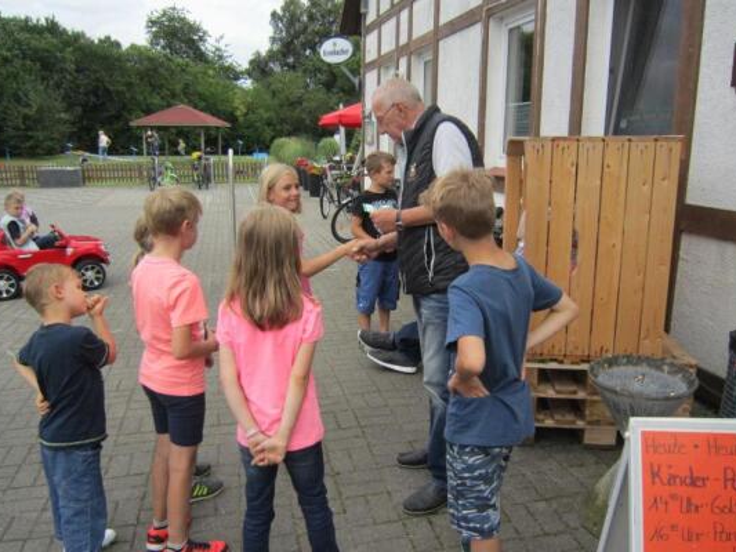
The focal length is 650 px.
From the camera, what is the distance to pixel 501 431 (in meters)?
2.26

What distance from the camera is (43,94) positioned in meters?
43.0

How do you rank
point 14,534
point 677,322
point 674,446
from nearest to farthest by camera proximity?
point 674,446 < point 14,534 < point 677,322

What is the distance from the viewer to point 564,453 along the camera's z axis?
3.68 m

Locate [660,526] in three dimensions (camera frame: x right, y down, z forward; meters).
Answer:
(0.86, 0.74, 1.91)

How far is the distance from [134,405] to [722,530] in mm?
3690

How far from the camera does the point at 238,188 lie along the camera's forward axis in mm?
23255

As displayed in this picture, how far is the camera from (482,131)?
781 cm

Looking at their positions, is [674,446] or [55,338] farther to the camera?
[55,338]

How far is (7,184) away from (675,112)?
25051mm

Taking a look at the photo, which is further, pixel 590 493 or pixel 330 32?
pixel 330 32

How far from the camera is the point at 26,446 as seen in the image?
3865mm

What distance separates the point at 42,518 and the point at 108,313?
13.0ft

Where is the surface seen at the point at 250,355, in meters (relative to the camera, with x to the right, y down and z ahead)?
(-0.40, 0.27, 2.20)

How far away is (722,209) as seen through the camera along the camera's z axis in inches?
156

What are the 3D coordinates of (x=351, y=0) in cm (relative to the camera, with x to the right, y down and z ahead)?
(-40, -657, 1540)

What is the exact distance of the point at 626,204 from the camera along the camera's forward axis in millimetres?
3519

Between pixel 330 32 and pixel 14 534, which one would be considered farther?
pixel 330 32

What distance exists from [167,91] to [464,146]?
55.5 meters

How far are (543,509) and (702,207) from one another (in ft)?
7.38

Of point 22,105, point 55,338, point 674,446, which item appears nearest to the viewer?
point 674,446

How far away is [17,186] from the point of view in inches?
936

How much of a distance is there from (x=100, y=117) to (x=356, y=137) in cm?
3481
